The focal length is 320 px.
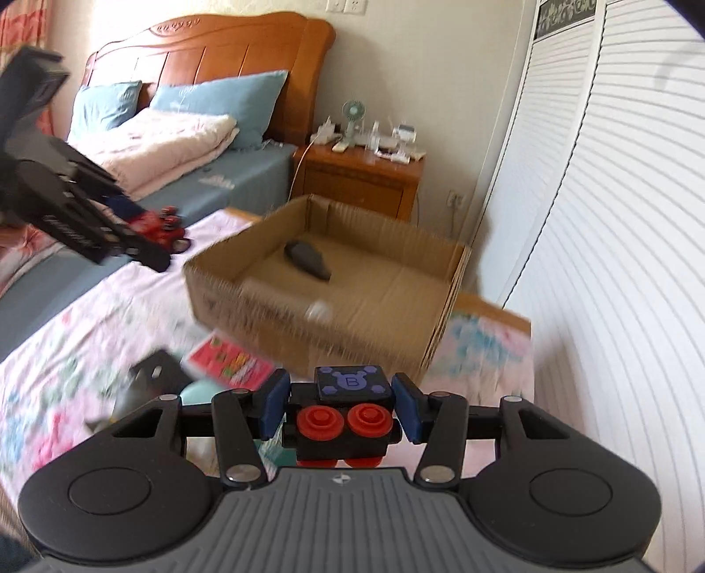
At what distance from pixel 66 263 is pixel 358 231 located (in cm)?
61.0

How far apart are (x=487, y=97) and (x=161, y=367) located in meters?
1.51

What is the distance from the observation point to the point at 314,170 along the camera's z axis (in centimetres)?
115.1

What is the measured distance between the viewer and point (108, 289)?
0.36 m

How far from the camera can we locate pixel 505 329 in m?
0.41

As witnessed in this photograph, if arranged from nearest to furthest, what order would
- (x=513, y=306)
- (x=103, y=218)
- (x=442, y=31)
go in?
(x=103, y=218) → (x=513, y=306) → (x=442, y=31)

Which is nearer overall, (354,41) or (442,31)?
(442,31)

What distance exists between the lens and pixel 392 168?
1112 mm

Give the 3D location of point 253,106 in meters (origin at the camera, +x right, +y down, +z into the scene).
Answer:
(-0.342, -0.757, 1.084)

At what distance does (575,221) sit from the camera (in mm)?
486

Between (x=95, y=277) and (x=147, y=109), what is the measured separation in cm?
102.9

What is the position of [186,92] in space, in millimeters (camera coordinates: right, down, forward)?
(-687, -925, 1115)

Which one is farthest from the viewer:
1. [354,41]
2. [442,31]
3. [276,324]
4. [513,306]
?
[354,41]

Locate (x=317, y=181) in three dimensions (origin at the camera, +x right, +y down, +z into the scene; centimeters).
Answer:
(-9.3, -45.2, 117.7)

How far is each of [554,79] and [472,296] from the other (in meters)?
0.82

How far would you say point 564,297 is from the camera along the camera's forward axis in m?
0.49

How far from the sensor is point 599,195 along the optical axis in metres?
0.40

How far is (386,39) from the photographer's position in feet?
3.54

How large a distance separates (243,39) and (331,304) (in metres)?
1.46

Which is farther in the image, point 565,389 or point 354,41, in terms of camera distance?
point 354,41

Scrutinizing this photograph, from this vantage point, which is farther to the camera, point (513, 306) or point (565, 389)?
point (513, 306)

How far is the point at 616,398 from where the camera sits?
280 millimetres

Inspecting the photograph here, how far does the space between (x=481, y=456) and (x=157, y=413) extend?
0.28 meters
